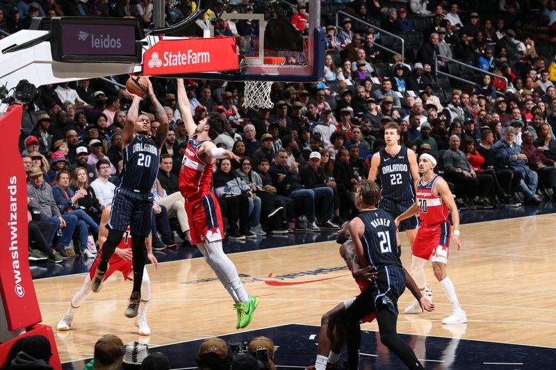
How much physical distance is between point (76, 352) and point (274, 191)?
12800 mm

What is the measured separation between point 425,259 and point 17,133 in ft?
21.0

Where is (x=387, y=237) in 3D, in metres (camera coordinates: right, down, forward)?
(0.86, 0.41, 12.51)

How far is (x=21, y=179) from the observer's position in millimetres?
12520

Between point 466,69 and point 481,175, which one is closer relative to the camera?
point 481,175

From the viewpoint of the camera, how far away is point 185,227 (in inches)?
988

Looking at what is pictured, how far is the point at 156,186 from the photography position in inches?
989

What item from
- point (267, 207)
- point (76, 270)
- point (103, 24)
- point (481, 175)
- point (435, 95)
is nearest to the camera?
point (103, 24)

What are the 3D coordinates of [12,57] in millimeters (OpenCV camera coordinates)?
(-2064, -993, 12319)

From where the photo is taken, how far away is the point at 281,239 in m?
26.7

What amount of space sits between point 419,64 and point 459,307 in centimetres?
2246

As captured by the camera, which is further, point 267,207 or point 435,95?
point 435,95

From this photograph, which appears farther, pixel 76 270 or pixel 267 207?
pixel 267 207

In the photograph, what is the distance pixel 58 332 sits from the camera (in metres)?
16.2

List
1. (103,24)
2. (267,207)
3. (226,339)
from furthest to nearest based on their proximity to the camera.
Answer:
(267,207), (226,339), (103,24)

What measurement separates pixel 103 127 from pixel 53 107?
0.87 m

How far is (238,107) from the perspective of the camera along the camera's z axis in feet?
101

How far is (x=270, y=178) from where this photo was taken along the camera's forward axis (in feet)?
91.3

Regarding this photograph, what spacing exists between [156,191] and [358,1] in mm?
16434

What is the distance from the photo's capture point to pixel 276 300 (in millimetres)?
18676

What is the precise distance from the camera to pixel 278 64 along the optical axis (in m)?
16.8

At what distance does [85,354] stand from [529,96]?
25974 mm

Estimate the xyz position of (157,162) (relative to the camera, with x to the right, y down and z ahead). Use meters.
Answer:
(-1.18, -0.22, 15.53)
